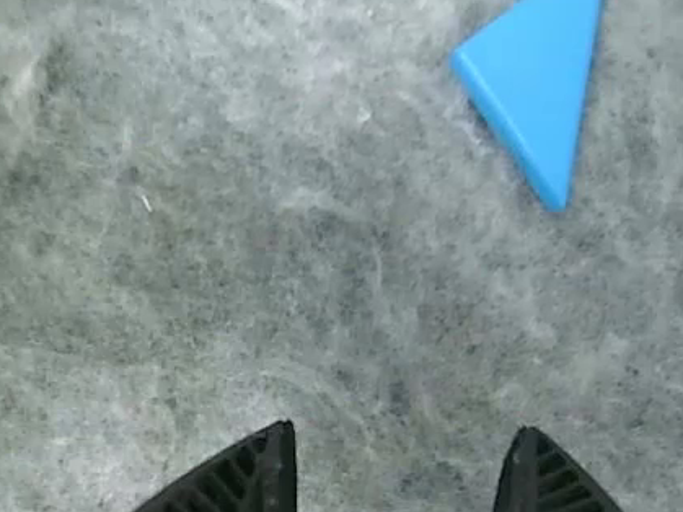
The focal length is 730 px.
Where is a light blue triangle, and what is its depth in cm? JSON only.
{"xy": [545, 77], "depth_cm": 13.0}
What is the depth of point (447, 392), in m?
0.142
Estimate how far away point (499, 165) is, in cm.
13.8
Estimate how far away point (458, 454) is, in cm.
14.3
